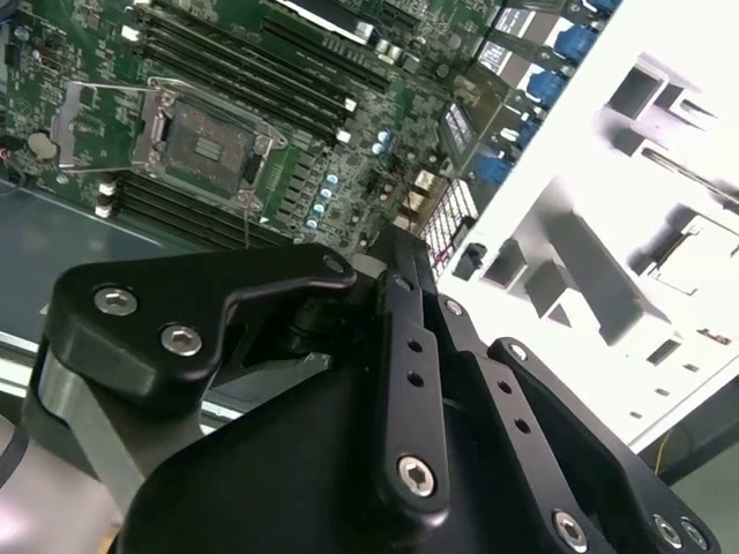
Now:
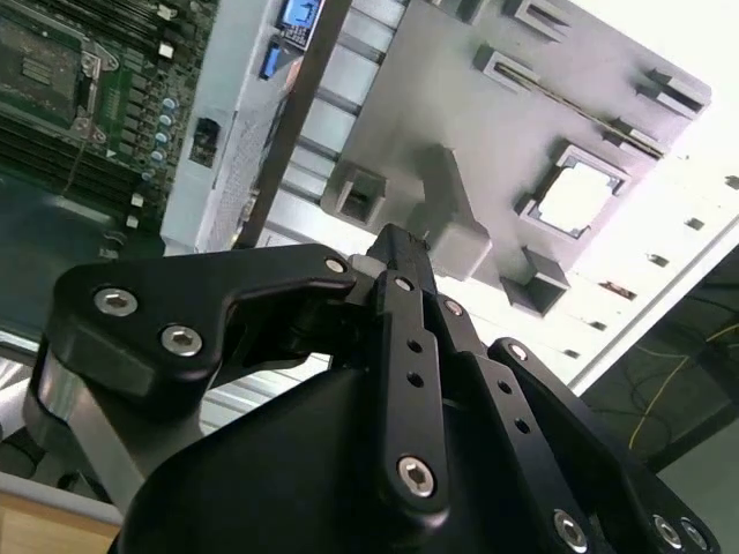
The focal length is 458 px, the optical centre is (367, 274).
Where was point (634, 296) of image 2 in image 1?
[729, 342]
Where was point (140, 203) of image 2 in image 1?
hidden
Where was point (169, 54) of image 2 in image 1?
[346, 139]
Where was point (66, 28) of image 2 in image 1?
[244, 112]
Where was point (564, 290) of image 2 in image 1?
[677, 343]
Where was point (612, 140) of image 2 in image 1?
[734, 210]
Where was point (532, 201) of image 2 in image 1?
[653, 263]
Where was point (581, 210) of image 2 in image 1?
[698, 271]
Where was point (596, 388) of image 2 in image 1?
hidden
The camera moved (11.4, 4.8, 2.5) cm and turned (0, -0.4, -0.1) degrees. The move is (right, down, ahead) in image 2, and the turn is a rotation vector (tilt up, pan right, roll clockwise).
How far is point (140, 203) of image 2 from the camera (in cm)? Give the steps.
Same point in image 1: hidden, so can't triangulate
Depth by eye: about 34.6 cm
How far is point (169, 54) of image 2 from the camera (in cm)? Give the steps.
Same point in image 1: (346, 139)
Lens distortion: small
Without the rotation = (346, 139) rotated by (0, 0.4, 0.1) degrees = (349, 139)
Disparity in x = 349 - 169 = 180 px
Pixels from centre = 349 - 367 = -18 px
Depth = (focal length * move right - pixels from centre * move ahead) / disparity = (458 * 11.4 - (-18) * 2.5) / 180 = (5221.2 - (-45)) / 180 = 5266.2 / 180 = 29.3 cm
